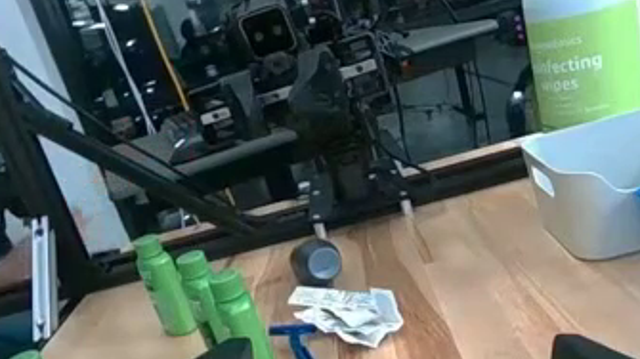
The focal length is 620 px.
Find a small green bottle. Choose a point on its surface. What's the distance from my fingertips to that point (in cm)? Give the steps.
Where the fingertips would meet: pixel (414, 356), depth ≈ 10.9 cm
Small green bottle: pixel (161, 279), depth ≈ 56.9 cm
Ahead = object depth - fingertip depth = 56.9 - 10.9 = 46.0 cm
Right of the fingertips ≈ -18.8 cm
Down from the fingertips ≈ 0.8 cm
Total distance = √(ahead² + right² + down²) = √(46.0² + (-18.8)² + 0.8²) = 49.7 cm
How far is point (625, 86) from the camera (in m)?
0.60
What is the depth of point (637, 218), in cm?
49.1
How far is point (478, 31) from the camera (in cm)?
120.9
